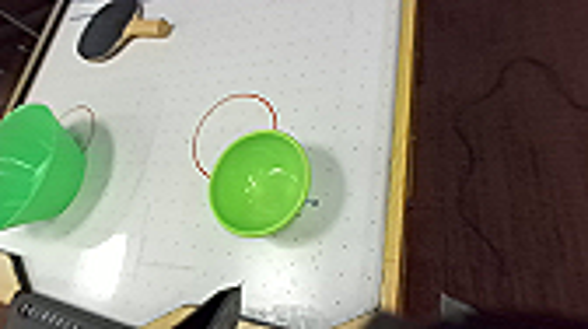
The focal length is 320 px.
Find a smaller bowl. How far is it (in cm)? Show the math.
Pixel: (260, 183)
Opposite edges: (227, 150), (291, 214)
Span in the image = sqrt((291 - 227)^2 + (214 - 150)^2) = 91 px
Real span: about 9.7 cm
Depth = focal length * real span / span in the image = 320 * 9.7 / 91 = 34.1 cm
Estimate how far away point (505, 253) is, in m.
0.874
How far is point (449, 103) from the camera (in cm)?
107.7
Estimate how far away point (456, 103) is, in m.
1.068
